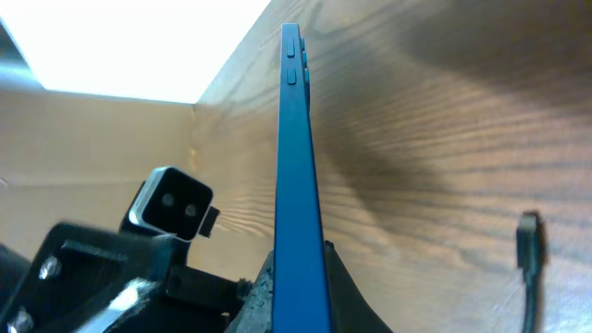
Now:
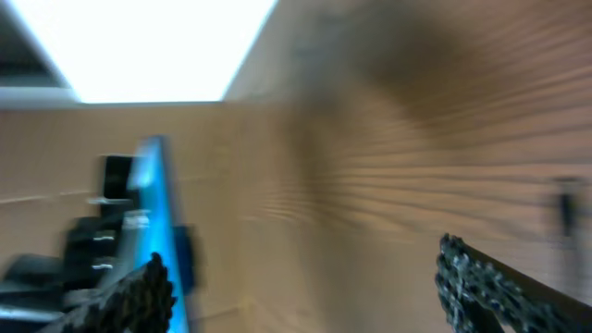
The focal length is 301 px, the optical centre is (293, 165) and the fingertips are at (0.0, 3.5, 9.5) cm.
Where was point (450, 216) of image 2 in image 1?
[416, 242]
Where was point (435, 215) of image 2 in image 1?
[401, 239]
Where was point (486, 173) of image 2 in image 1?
[453, 201]
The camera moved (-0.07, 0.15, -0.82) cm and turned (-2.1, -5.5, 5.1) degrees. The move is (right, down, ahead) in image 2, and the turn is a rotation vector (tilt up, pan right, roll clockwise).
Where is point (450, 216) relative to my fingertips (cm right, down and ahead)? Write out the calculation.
In image 1: (416, 242)
Lens distortion: small
Corrected for the turn = (416, 242) rotated by (2.1, 5.5, -5.1) degrees = (456, 221)
Shift in x = 456 - 450 = 6 px, too small to triangulate
Estimated depth ≈ 22.3 cm
Right of the camera ≈ 11.8 cm
Down from the camera ≈ 3.9 cm
Offset = (right, down, depth) - fingertips = (11.8, 3.9, 22.3) - (0.0, 3.5, 9.5) = (11.8, 0.4, 12.8) cm
Between the fingers? no
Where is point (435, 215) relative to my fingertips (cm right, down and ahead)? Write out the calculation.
In image 1: (401, 239)
Lens distortion: small
Corrected for the turn = (401, 239) rotated by (2.1, 5.5, -5.1) degrees = (440, 219)
Shift in x = 440 - 435 = 5 px, too small to triangulate
Estimated depth ≈ 23.6 cm
Right of the camera = (x - centre x) * depth / focal length = (435 - 293) * 23.6 / 301 = 11.1 cm
Down from the camera = (y - centre y) * depth / focal length = (215 - 165) * 23.6 / 301 = 3.9 cm
Offset = (right, down, depth) - fingertips = (11.1, 3.9, 23.6) - (0.0, 3.5, 9.5) = (11.1, 0.4, 14.1) cm
Between the fingers? no
